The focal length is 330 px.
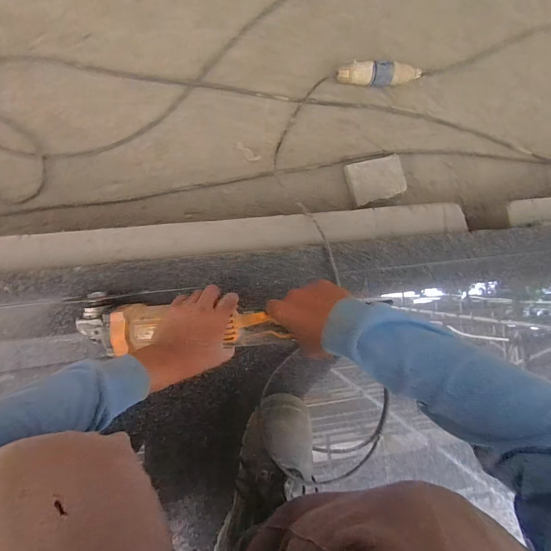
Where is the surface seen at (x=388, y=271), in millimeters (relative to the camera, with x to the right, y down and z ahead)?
(203, -7, 603)

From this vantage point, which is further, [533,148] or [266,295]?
[533,148]

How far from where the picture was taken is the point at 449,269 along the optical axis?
61.7 centimetres

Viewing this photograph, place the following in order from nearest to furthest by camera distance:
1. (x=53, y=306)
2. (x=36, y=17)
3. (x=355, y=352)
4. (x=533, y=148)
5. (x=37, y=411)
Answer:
(x=37, y=411) < (x=355, y=352) < (x=53, y=306) < (x=36, y=17) < (x=533, y=148)

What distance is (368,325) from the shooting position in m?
0.348

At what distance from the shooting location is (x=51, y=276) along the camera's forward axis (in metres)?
0.516

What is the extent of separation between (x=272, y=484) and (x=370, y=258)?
0.392 metres

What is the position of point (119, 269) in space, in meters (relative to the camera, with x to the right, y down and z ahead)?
(-0.256, -0.010, 0.539)

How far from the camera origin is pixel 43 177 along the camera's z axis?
0.689 metres

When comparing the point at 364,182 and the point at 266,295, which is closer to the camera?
the point at 266,295

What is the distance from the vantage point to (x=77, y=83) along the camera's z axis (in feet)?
2.327

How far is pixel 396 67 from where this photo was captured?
762mm

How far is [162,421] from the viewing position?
21.40 inches

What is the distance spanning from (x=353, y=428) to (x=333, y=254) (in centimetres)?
30.7

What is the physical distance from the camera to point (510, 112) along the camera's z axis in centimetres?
84.6

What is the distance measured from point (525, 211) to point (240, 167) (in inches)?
23.59

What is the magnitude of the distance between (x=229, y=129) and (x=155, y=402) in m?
0.589

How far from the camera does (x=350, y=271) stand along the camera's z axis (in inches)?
23.07

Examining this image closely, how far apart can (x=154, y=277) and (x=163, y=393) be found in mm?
192

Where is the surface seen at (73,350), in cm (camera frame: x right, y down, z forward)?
(-32.3, 12.0, 52.5)

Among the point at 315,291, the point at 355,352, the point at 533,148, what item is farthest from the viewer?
the point at 533,148

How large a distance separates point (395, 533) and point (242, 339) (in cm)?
27.9

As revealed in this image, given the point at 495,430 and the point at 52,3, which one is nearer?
the point at 495,430
